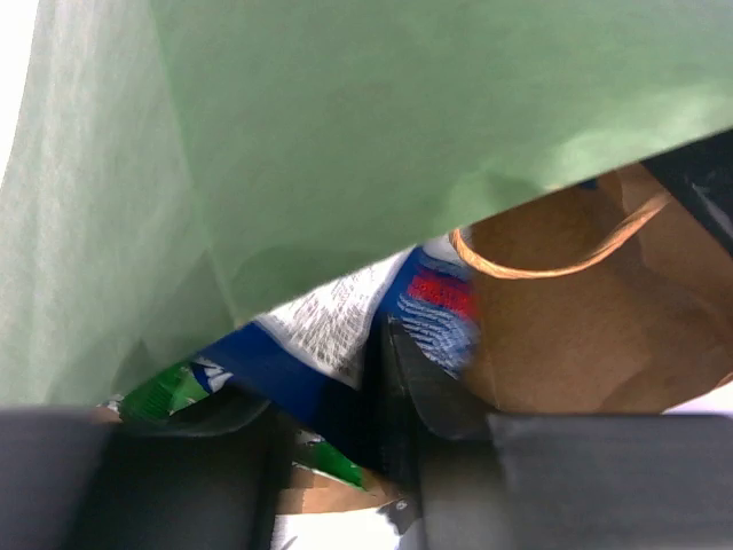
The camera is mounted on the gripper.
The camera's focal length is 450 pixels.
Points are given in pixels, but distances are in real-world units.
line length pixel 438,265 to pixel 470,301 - 2 cm
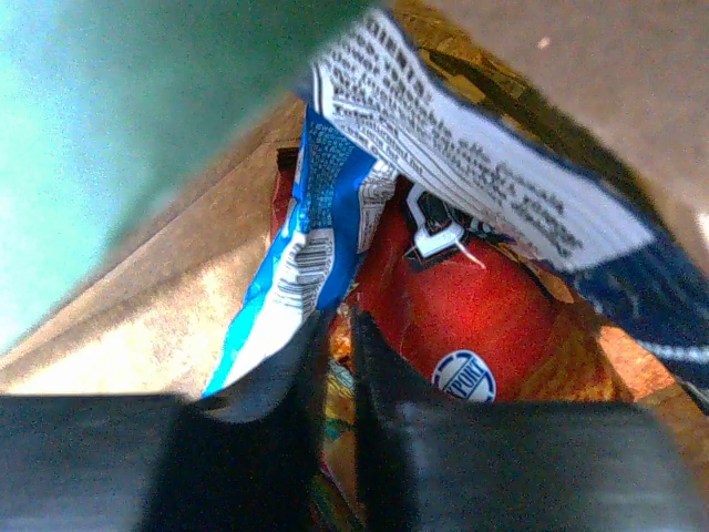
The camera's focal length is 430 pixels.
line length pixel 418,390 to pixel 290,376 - 3 cm
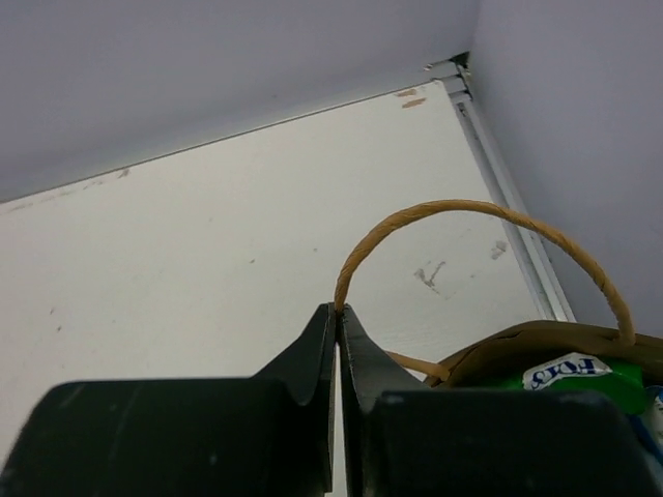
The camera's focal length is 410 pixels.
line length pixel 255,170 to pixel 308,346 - 46 cm
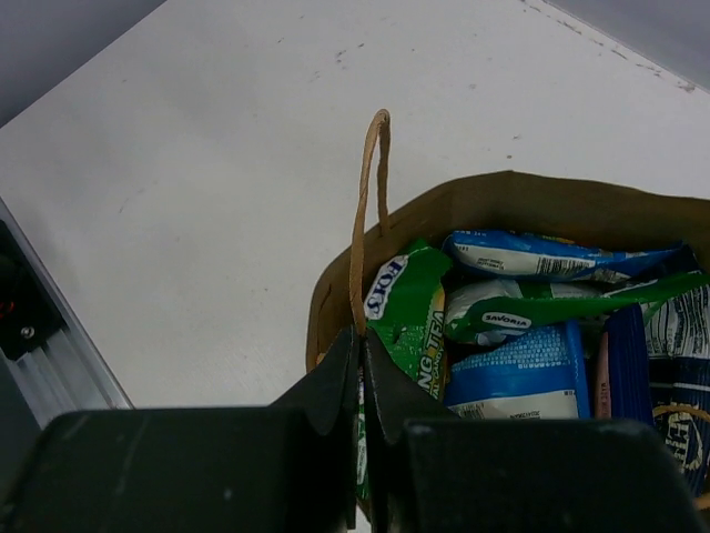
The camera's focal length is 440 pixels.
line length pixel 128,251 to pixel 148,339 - 12 cm
